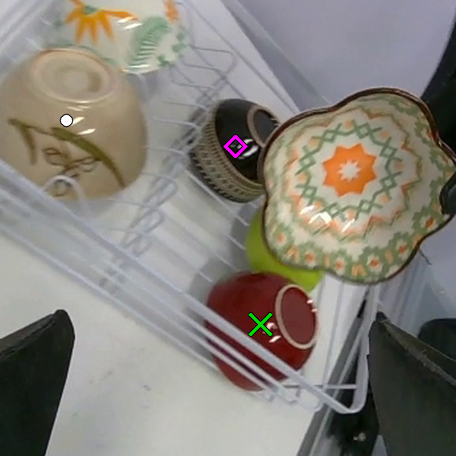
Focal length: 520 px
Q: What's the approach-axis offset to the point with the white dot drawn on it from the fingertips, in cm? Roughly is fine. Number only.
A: 20
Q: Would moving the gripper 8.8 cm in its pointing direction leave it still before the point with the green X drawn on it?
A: yes
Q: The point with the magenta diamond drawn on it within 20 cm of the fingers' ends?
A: no
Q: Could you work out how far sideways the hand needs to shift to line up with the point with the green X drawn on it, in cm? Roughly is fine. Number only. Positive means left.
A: -2
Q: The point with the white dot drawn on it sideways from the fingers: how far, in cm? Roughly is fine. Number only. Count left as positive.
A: 11
